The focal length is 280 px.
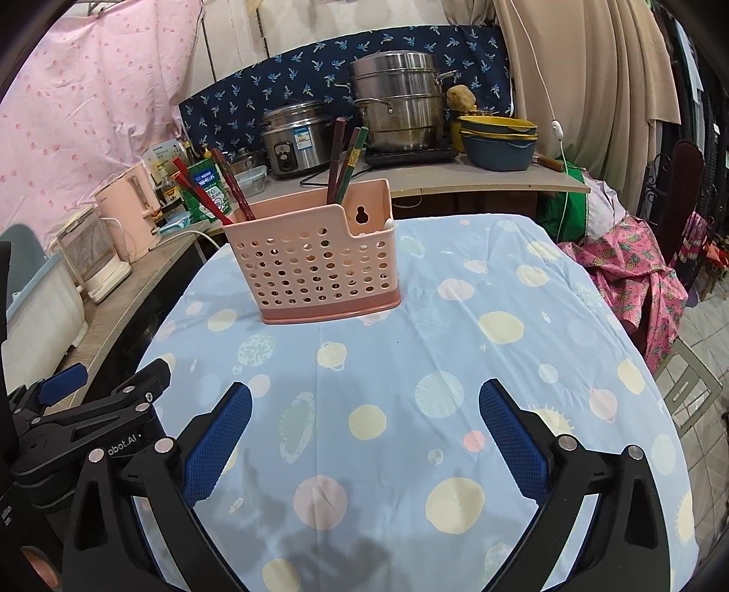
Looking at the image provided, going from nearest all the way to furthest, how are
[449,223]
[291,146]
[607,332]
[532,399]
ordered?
[532,399] < [607,332] < [449,223] < [291,146]

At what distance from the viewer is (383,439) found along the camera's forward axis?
0.736ft

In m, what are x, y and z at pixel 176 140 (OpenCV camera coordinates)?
(-0.894, -0.781, 0.926)

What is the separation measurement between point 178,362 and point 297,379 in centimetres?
19.2

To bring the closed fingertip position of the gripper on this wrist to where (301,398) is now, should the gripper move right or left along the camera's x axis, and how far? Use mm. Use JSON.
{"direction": "left", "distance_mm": 66}

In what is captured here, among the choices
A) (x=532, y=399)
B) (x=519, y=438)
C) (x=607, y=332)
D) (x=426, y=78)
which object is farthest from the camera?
(x=426, y=78)

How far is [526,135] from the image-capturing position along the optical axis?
55.7cm

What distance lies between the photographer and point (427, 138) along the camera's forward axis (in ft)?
2.367

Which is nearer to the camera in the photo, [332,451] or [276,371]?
[332,451]

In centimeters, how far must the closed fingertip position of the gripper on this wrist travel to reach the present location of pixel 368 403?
13.5

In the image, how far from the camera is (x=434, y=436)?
0.714 ft

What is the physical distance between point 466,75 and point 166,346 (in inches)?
49.37

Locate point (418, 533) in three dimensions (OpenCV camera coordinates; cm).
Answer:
(3.8, 17.0, 15.8)

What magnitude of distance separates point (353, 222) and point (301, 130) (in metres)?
0.662

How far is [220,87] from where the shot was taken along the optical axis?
0.824 metres

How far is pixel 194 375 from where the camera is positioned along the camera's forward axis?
0.305m

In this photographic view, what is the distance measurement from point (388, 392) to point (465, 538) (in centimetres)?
15.3

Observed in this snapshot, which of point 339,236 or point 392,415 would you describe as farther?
point 339,236

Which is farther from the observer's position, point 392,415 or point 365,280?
point 365,280

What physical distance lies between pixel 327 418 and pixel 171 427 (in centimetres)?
19.4

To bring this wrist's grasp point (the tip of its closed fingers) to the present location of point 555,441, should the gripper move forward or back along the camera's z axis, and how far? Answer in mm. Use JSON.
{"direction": "back", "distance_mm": 67}

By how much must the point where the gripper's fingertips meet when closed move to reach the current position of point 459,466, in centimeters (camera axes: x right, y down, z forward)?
(7.4, 9.3, 6.4)

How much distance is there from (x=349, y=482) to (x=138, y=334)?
0.645m

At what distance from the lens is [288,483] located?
0.202 metres

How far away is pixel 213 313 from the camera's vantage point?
39.0cm

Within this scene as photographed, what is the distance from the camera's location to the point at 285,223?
0.867ft

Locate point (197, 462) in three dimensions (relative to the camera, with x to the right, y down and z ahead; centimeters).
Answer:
(-4.8, 4.5, 6.1)
